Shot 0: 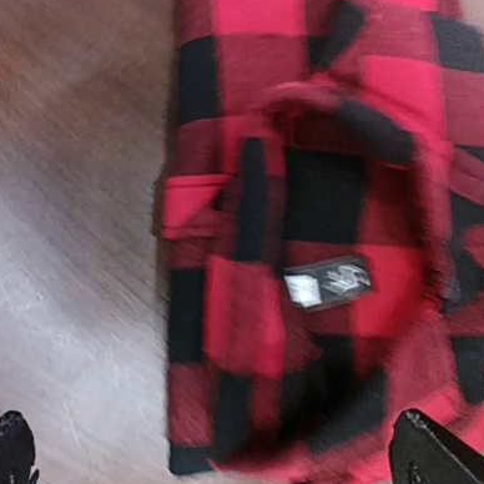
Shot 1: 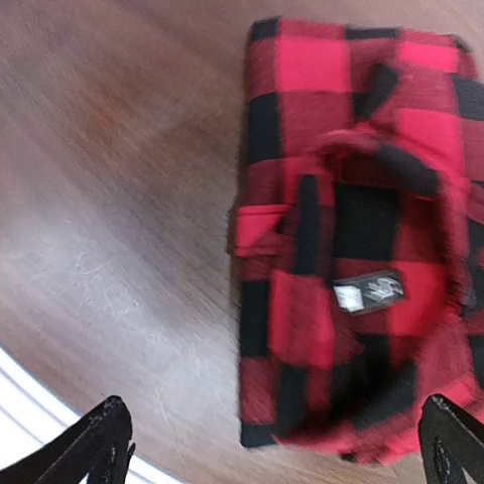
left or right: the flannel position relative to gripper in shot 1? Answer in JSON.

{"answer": "right"}

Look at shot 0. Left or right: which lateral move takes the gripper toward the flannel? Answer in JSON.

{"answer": "right"}

